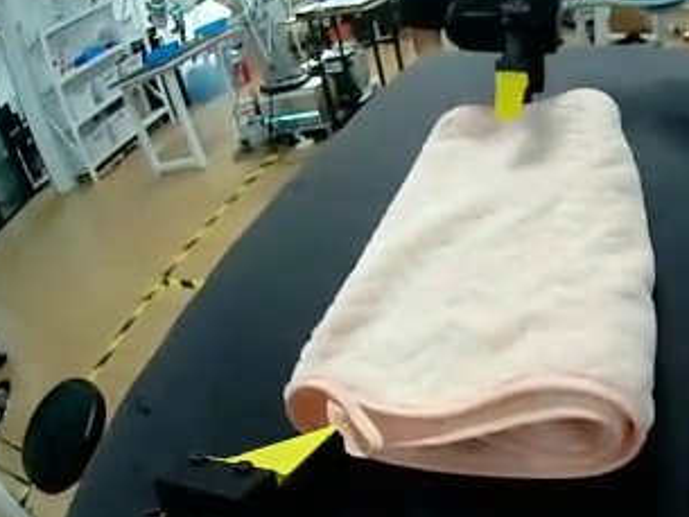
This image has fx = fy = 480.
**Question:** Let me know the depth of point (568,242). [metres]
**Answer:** 0.234 m

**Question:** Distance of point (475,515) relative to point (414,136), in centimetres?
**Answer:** 40.6 cm

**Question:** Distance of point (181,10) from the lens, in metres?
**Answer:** 2.254 m

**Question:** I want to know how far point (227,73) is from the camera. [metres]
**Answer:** 3.370 m

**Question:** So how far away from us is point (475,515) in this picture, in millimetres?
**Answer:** 187 mm

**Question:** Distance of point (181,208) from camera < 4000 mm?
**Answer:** Yes

